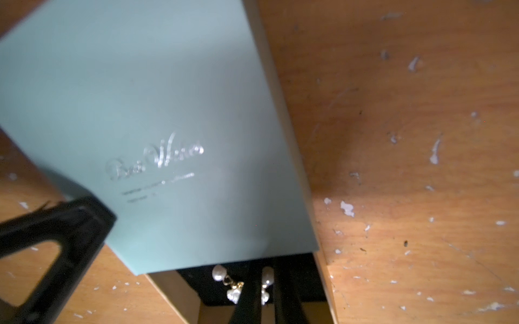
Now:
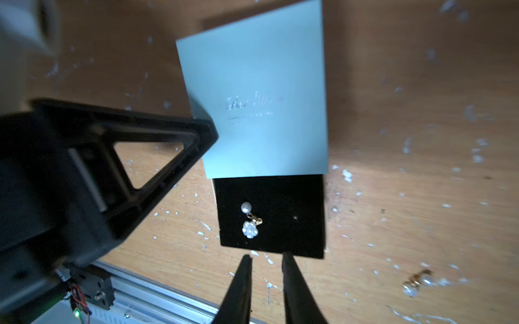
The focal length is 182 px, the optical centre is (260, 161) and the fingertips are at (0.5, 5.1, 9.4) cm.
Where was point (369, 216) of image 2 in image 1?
[387, 251]
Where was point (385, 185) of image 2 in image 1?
[406, 212]
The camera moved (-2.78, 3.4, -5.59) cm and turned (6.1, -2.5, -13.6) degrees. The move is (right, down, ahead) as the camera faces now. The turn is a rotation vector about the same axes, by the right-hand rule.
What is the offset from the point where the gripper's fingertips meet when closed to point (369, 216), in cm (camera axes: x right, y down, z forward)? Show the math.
Match in image 1: (387, 251)
Lens distortion: small
Without the rotation = (387, 251) rotated by (-6.1, 2.5, 13.6) degrees = (379, 312)
Shift in y = 312 - 216 = 96 px
Pixels from centre = 312 - 161 = 151 px
Depth = (focal length * move down - pixels from centre * move ahead) / shift = (182 * 3.4 - 151 * (-5.59)) / 96 = (618.8 - (-844.09)) / 96 = 1462.89 / 96 = 15.2 cm
Right of the camera ~ 9.2 cm
Down from the camera ~ 4.3 cm
From the fingertips = (right, down, depth) - fingertips = (9.2, 4.3, 15.2) - (0.5, 5.1, 9.4) = (8.7, -0.8, 5.8) cm
Would the fingertips close on that exact spot? no
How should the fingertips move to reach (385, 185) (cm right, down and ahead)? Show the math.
Match in image 1: (406, 212)
Lens distortion: small
Without the rotation = (406, 212) rotated by (-6.1, 2.5, 13.6) degrees = (407, 273)
Shift in y = 273 - 185 = 88 px
Pixels from centre = 273 - 161 = 112 px
Depth = (focal length * move down - pixels from centre * move ahead) / shift = (182 * 3.4 - 112 * (-5.59)) / 88 = (618.8 - (-626.08)) / 88 = 1244.88 / 88 = 14.1 cm
Right of the camera = (x - centre x) * depth / focal length = (385 - 260) * 14.1 / 182 = 9.7 cm
Down from the camera = (y - centre y) * depth / focal length = (185 - 161) * 14.1 / 182 = 1.9 cm
From the fingertips = (right, down, depth) - fingertips = (9.7, 1.9, 14.1) - (0.5, 5.1, 9.4) = (9.2, -3.2, 4.7) cm
Would the fingertips close on that exact spot? no
